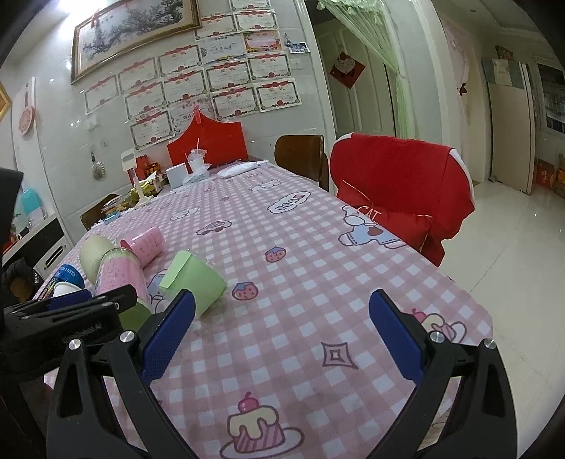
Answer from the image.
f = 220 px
### what depth is the spot at pixel (441, 207) at
Report lengths in m. Digits only.
0.342

### Depth of the spot at pixel (177, 325) from the viewer (m)? Digits only.
0.089

### How much distance separates the camera from the spot at pixel (390, 365) (m)? Digits only.
0.120

### Quick check: how far is the spot at pixel (183, 137) from the spot at pixel (177, 325) (m)? Digits only.
1.140

### Find the depth of the spot at pixel (173, 108). Report lengths in m. Digits only.
1.058

### Give the depth of the spot at pixel (183, 137) relative to the camera. Report lengths in m. Digits only.
0.985

### What depth does the camera see the spot at pixel (314, 186) at (m)? Digits only.
0.469

### Estimate how far from the lens the spot at pixel (125, 96) is. Report lengths in m. Digits only.
0.901

